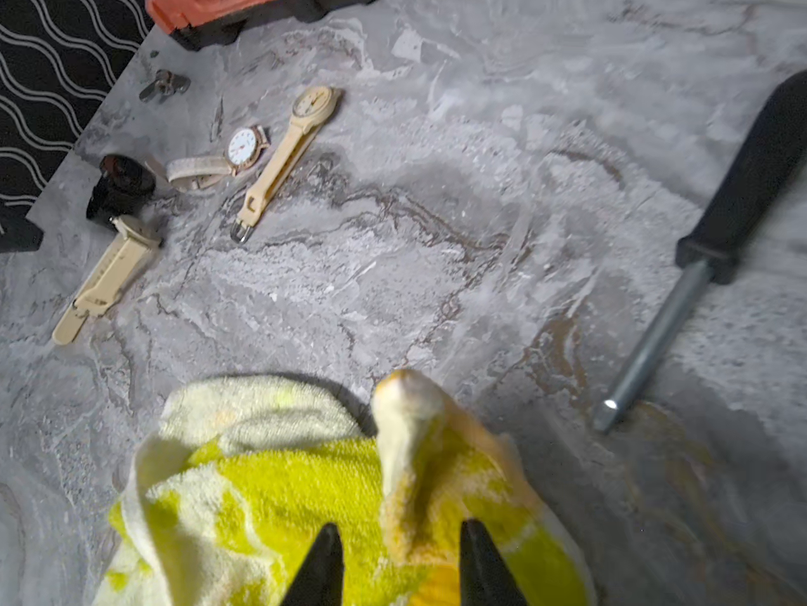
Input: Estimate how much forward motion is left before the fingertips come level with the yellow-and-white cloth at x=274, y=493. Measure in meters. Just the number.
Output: 0.058
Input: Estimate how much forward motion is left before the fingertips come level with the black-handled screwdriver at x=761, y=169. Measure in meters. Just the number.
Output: 0.085
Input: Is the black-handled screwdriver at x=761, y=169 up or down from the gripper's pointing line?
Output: up
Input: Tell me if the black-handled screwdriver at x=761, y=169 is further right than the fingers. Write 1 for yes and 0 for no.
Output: 1
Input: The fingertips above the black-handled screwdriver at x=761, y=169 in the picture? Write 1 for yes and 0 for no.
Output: 0
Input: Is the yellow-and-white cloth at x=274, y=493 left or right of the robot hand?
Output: left
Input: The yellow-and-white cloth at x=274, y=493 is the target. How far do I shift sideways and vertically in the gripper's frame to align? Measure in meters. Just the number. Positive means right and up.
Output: [-0.052, -0.051]
